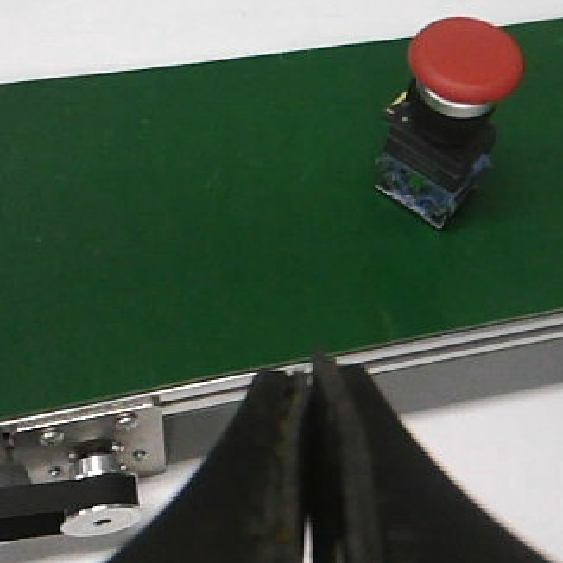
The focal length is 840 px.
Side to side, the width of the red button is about 3.6 cm.
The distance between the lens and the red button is 27.2 cm.
